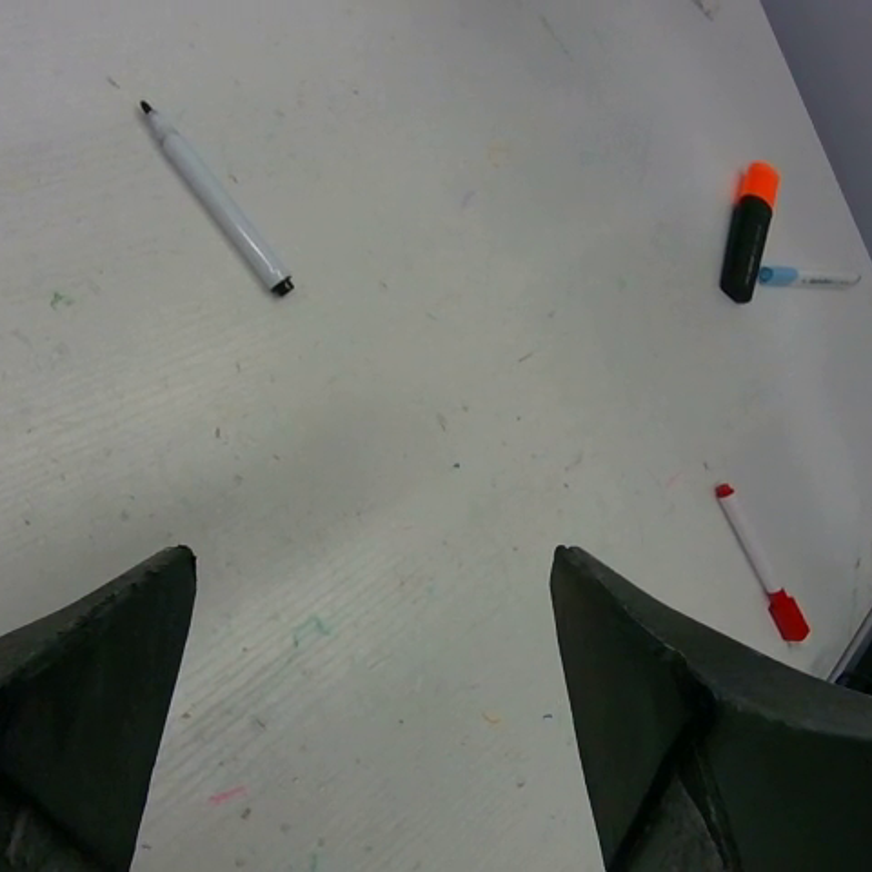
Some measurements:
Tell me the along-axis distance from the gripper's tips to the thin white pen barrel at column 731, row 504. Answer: ~6.6 inches.
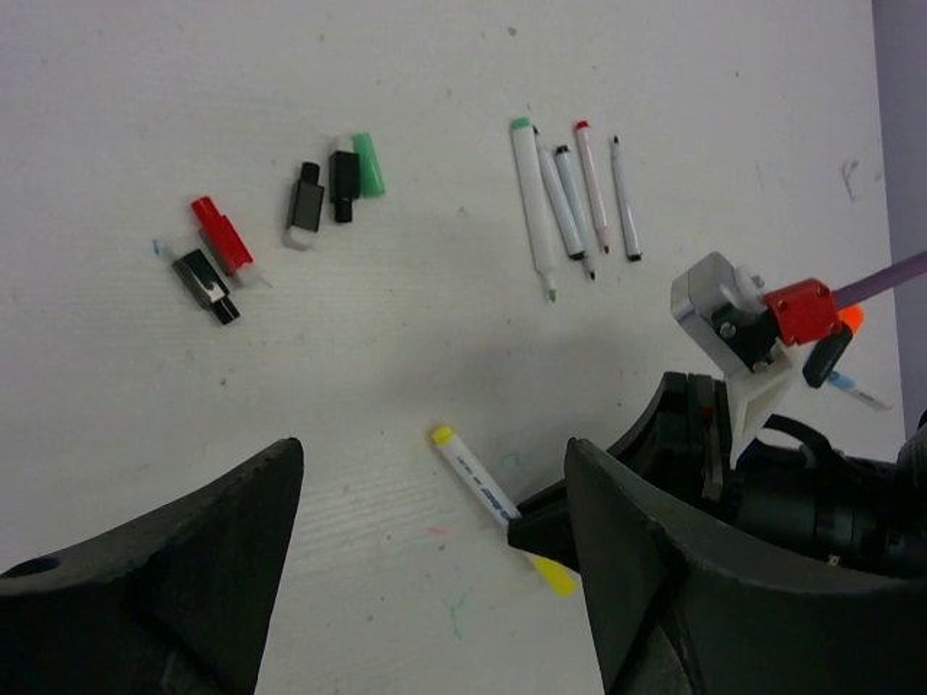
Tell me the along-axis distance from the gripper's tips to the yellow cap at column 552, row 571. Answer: ~1.4 inches.
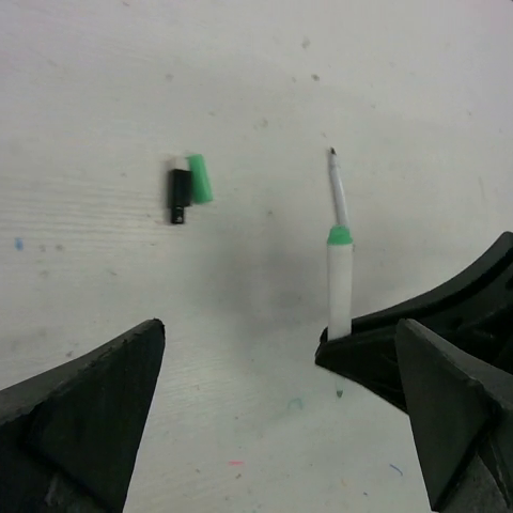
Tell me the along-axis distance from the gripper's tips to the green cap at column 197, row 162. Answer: ~5.6 inches.
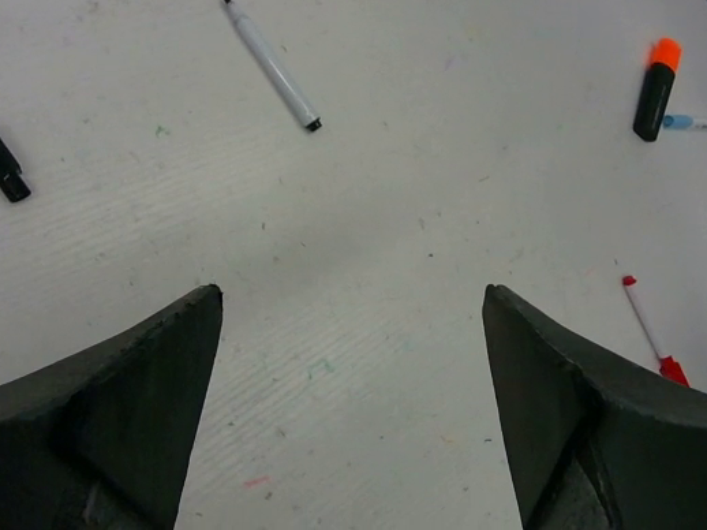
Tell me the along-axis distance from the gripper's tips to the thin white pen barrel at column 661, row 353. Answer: ~4.5 inches.
